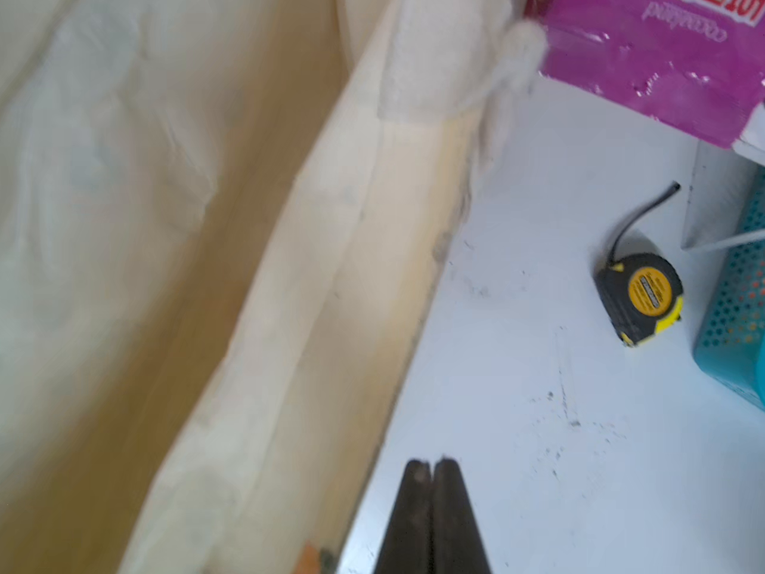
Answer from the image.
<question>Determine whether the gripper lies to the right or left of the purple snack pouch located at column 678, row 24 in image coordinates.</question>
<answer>Left.</answer>
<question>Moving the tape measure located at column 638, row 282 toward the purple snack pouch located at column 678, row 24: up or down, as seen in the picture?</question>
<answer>Up.</answer>
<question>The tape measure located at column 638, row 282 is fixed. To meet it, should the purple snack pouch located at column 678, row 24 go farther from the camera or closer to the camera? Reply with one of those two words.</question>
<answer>Farther.</answer>
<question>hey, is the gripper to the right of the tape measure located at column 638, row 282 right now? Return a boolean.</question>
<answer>False</answer>
